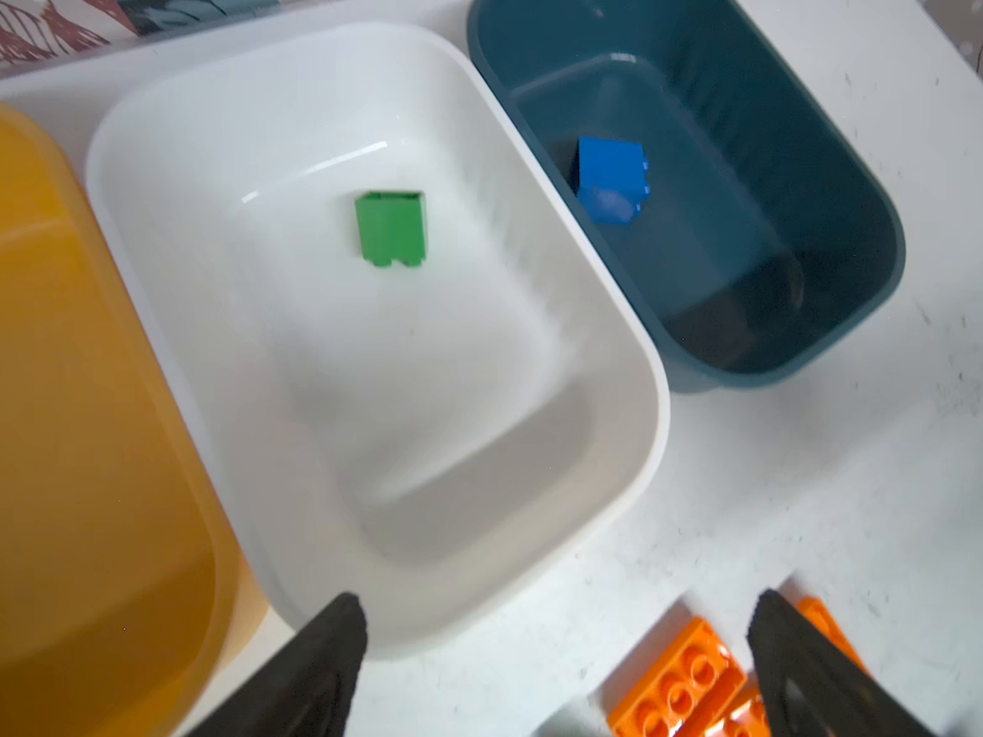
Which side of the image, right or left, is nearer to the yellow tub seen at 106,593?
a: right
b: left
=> b
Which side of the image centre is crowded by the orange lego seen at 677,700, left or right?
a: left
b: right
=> b
